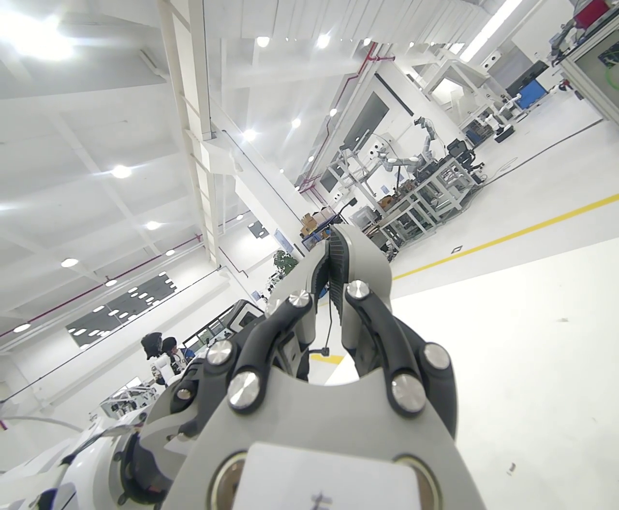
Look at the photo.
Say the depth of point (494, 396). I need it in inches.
11.1 inches.

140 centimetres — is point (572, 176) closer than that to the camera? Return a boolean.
False

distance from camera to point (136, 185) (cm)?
757.1 centimetres.

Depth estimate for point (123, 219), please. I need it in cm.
827.9 centimetres.

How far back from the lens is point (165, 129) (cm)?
677.5 centimetres.

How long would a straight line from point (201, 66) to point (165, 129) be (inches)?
119.2 inches.

